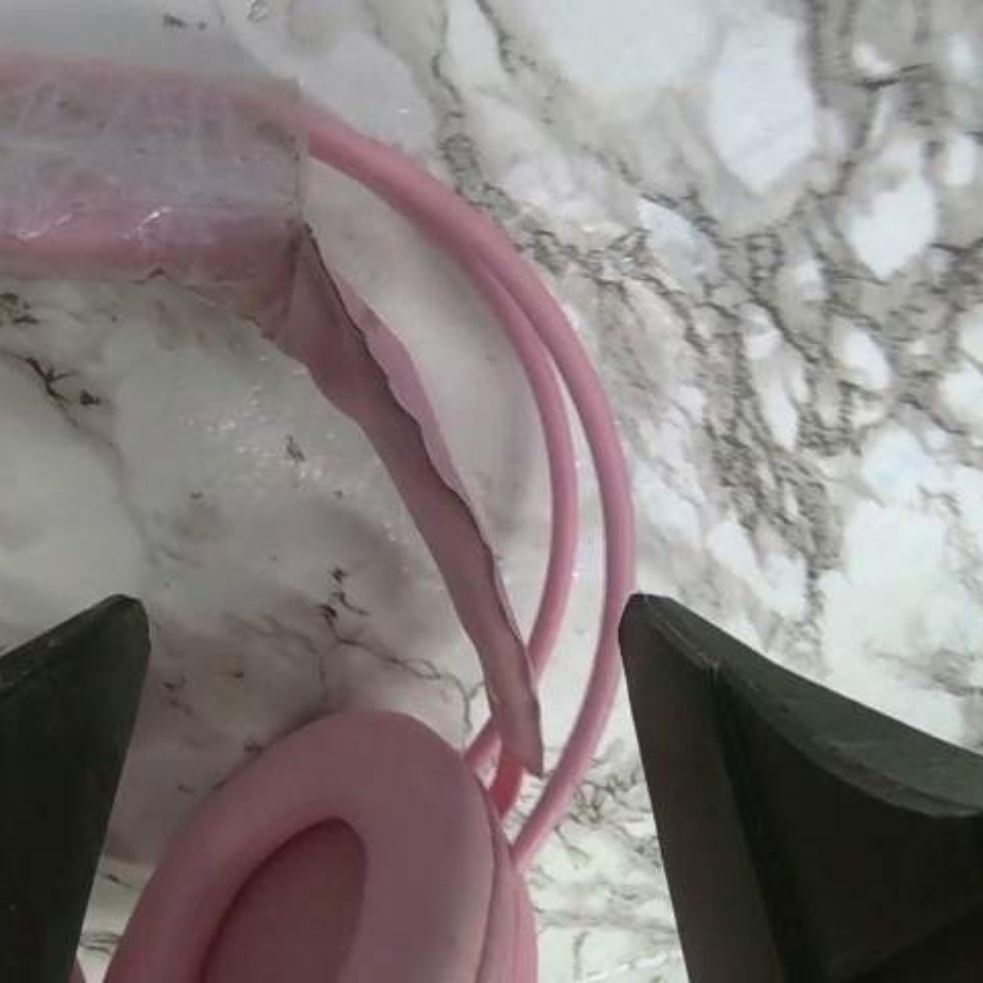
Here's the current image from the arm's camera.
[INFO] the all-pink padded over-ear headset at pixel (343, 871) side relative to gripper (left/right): left
